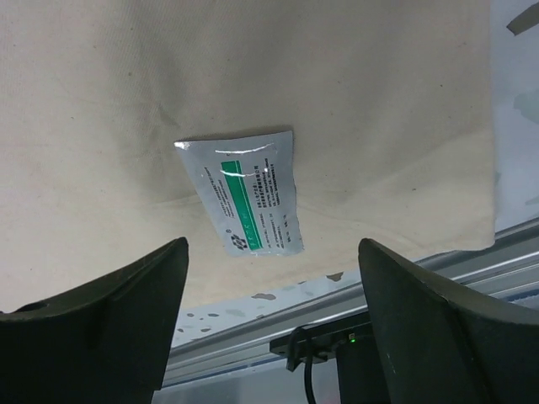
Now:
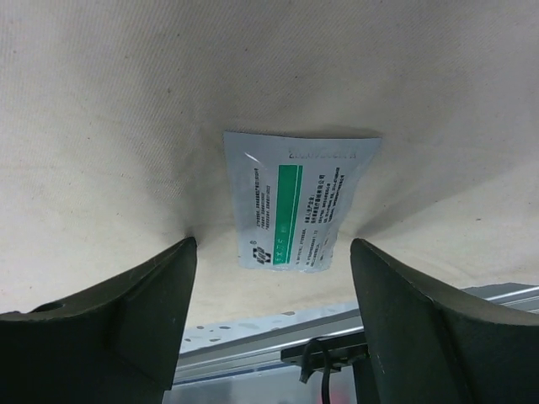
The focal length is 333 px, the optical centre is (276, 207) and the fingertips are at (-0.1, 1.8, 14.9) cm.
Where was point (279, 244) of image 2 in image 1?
[247, 229]
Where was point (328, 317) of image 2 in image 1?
[308, 302]
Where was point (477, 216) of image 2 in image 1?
[412, 186]
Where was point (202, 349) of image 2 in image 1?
[195, 342]
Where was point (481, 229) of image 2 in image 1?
[419, 198]
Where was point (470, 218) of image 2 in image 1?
[406, 188]
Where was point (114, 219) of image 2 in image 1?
[99, 194]
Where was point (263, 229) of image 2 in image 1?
[230, 217]
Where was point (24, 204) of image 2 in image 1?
[24, 180]
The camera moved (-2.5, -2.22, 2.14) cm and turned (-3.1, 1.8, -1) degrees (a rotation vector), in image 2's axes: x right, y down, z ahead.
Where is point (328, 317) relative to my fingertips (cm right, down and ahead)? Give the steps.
Match in image 1: (308, 302)
Lens distortion: small
Without the rotation = (308, 302) rotated by (3.1, -1.8, 1) degrees = (296, 283)
Shift in y = 283 - 317 = -34 px
Pixels from centre = 283 - 207 = 76 px
Depth = (focal length * move down - pixels from centre * move ahead) / shift = (333 * (-2.22) - 76 * 2.14) / (-34) = (-739.26 - 162.64) / (-34) = -901.9 / (-34) = 26.5 cm
Right of the camera ~ 4.2 cm
Down from the camera ~ 8.9 cm
Offset = (right, down, depth) - fingertips = (4.2, 8.9, 26.5) - (-0.1, 1.8, 14.9) = (4.3, 7.1, 11.6) cm
If I closed now, would that point be between the fingertips? no
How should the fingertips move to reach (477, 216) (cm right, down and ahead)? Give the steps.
Match in image 1: (412, 186)
Lens distortion: small
Without the rotation = (412, 186) rotated by (3.1, -1.8, 1) degrees = (401, 170)
Shift in x = 401 - 477 = -76 px
Pixels from centre = 401 - 276 = 125 px
Depth = (focal length * move right - pixels from centre * move ahead) / shift = (333 * (-2.5) - 125 * 2.14) / (-76) = (-832.5 - 267.5) / (-76) = -1100 / (-76) = 14.5 cm
Right of the camera = (x - centre x) * depth / focal length = (477 - 276) * 14.5 / 333 = 8.8 cm
Down from the camera = (y - centre y) * depth / focal length = (216 - 207) * 14.5 / 333 = 0.4 cm
Offset = (right, down, depth) - fingertips = (8.8, 0.4, 14.5) - (-0.1, 1.8, 14.9) = (8.9, -1.4, -0.4) cm
If I closed now, would that point be between the fingertips? no
